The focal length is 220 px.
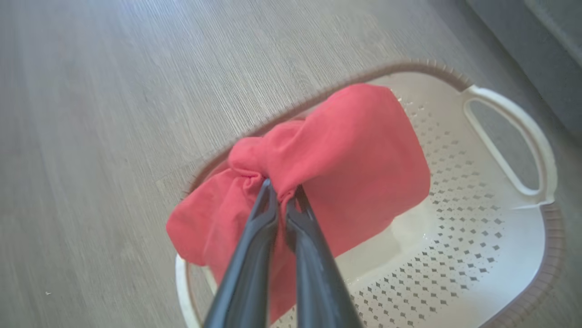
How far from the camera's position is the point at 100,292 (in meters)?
0.340

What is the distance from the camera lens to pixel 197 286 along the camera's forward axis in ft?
0.594

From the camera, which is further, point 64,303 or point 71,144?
point 71,144

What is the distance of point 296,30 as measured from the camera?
1.296 feet

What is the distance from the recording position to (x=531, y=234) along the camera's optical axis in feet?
0.581

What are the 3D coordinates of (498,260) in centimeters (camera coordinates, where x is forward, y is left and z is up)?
(19.8, -19.4, -9.5)

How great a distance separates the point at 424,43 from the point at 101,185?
60.0cm

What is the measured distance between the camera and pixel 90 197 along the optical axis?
0.372 metres

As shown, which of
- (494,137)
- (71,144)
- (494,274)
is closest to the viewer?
(494,274)

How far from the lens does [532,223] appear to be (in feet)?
0.580

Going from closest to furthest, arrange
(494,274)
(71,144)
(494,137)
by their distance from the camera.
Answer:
(494,274) → (494,137) → (71,144)

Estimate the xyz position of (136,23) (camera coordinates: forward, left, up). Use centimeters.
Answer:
(43.4, 30.4, 26.8)

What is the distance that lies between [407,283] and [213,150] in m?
0.324

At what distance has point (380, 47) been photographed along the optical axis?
0.375 meters

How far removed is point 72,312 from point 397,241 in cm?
51.6

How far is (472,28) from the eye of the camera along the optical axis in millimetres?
366

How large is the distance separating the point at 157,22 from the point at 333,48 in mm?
347

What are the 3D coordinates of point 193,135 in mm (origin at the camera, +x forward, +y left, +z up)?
(373, 159, 37)

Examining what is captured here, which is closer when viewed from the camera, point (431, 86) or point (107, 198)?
point (431, 86)

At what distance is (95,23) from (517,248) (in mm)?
750

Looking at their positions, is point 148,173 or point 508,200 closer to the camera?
point 508,200

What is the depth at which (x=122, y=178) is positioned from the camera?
0.372 meters

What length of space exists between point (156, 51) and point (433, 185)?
514 mm
